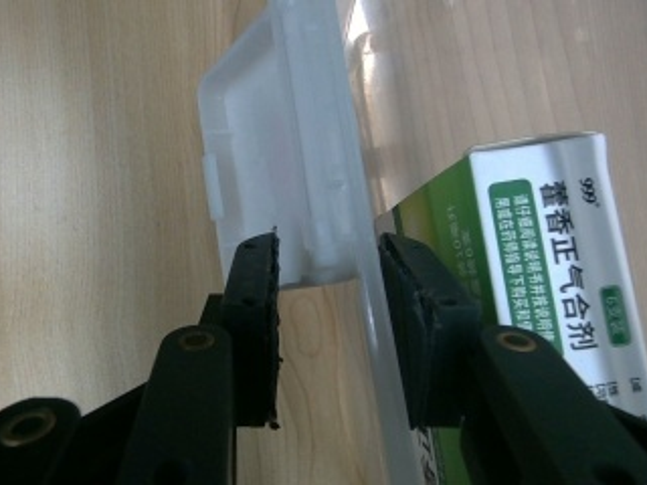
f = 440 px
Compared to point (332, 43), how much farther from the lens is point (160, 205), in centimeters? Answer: about 8.9 centimetres
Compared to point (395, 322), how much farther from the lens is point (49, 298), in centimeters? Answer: about 8.5 centimetres
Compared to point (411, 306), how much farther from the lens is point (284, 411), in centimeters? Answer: about 9.5 centimetres
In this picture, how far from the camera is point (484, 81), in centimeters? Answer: about 19.6 centimetres
